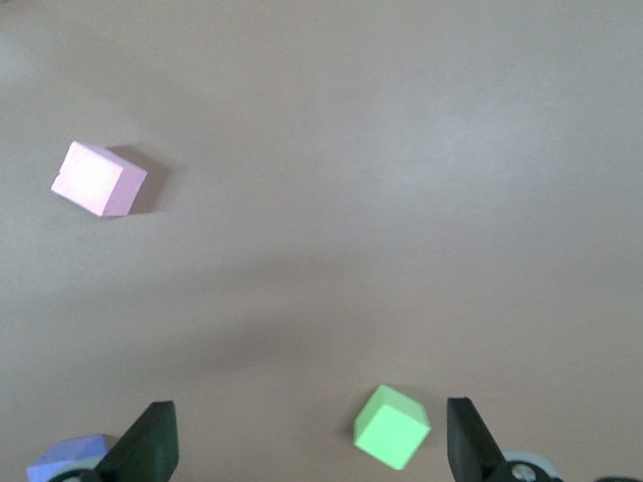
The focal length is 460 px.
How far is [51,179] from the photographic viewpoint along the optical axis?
0.577m

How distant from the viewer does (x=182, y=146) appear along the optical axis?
56.1 cm

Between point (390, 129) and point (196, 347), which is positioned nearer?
point (390, 129)

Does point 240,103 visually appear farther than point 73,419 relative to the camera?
No

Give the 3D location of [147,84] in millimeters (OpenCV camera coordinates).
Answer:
(-208, -188, 558)

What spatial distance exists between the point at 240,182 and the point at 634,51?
483 millimetres

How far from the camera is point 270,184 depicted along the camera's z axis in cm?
55.6

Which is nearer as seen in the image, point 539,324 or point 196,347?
point 539,324

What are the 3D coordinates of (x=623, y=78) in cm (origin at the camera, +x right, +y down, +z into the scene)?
(35.0, -18.8, 51.0)

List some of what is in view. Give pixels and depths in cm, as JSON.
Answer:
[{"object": "loose pink block", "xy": [101, 178], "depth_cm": 50.5}, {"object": "green cube", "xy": [391, 427], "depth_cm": 51.3}]

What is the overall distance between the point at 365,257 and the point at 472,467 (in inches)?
17.15

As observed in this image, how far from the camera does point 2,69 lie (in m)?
0.571

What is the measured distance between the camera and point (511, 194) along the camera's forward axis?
1.746ft

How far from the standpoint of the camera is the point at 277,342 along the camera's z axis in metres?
0.571

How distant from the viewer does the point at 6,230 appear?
587mm

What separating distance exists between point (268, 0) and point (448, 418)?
529mm

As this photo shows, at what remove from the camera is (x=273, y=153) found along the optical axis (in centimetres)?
55.2

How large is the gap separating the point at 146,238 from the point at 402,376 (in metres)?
0.357
